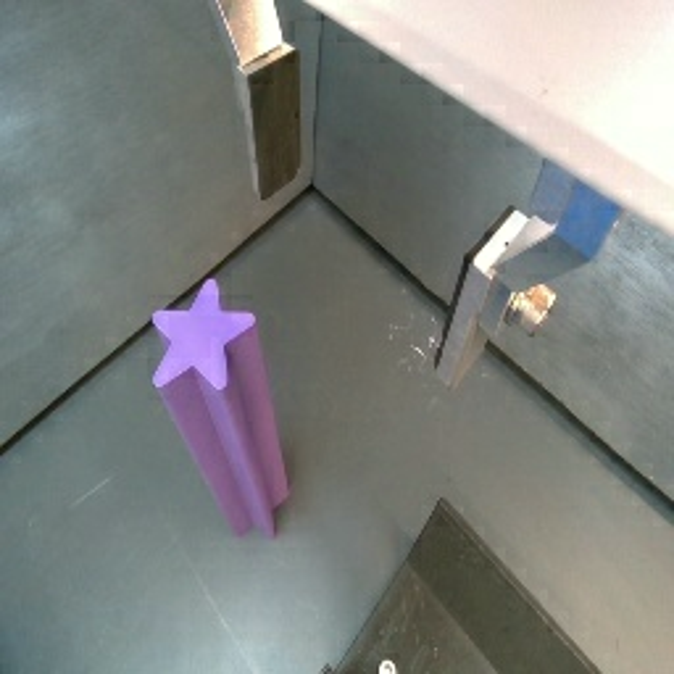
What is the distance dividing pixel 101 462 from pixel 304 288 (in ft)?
0.631

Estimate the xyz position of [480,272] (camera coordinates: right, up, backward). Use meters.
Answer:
(0.041, 0.014, -0.112)

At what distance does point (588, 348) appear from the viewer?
298 mm

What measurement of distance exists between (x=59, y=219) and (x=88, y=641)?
0.225 meters

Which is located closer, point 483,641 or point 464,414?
point 483,641

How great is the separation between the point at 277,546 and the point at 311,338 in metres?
0.130

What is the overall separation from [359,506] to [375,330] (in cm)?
11.6

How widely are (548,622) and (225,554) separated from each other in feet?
0.638

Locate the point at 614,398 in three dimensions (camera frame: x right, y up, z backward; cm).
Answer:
(20.3, -3.1, -29.0)

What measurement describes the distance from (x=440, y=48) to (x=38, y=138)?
1.107 ft

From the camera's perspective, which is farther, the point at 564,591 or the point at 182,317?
the point at 564,591

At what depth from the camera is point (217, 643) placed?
0.818 feet

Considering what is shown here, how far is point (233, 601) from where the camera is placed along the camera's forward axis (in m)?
0.260

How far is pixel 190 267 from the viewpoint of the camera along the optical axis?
368 mm

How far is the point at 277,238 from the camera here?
15.86 inches

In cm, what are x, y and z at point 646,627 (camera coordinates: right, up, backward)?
(19.3, -13.2, -25.0)

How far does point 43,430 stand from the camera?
314 millimetres

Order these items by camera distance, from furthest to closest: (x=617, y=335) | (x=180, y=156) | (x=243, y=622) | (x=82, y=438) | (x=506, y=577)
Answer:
(x=180, y=156), (x=82, y=438), (x=617, y=335), (x=243, y=622), (x=506, y=577)

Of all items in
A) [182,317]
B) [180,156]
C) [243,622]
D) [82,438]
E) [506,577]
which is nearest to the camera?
[182,317]

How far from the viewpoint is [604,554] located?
0.268 meters

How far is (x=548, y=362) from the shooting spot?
1.025ft

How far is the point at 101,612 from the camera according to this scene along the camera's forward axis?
25.8 centimetres
